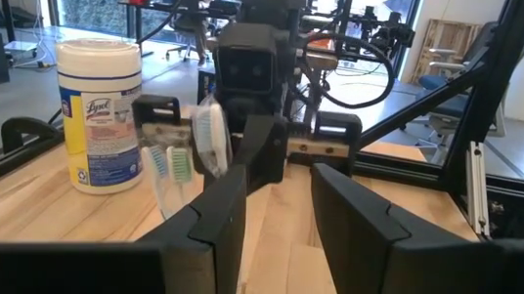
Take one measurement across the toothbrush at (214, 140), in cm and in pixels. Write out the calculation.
Real size ≈ 1.9 cm
Edge pixels: (196, 143), (225, 139)
Apparent size = √((225 − 196)² + (143 − 139)²) = 29 px
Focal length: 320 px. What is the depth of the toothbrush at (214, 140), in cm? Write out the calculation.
Distance from the camera = focal length × real size ÷ apparent size = 320 × 1.9 ÷ 29 = 21.0 cm
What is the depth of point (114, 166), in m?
0.460
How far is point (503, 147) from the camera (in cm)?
322.5
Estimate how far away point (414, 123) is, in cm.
320.4
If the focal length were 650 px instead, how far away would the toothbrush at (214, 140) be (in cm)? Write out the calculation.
Distance from the camera = focal length × real size ÷ apparent size = 650 × 1.9 ÷ 29 = 42.6 cm
